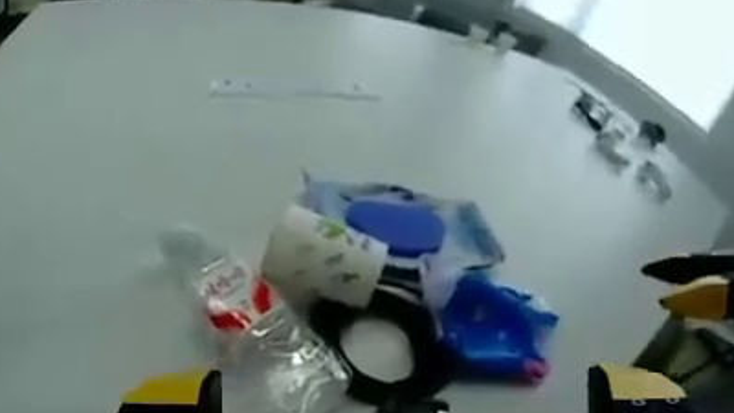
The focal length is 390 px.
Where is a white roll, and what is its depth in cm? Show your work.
Position in the image: (314, 259)
Endpoints: (269, 244), (375, 284)
Span in the image = sqrt((375 - 269)^2 + (284 - 244)^2) = 113 px
Real span ≈ 7.9 cm
Distance from the camera = focal length * real span / span in the image = 390 * 7.9 / 113 = 27.3 cm
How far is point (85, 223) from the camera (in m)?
0.27
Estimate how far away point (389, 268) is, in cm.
35.4
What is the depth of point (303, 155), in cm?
46.2
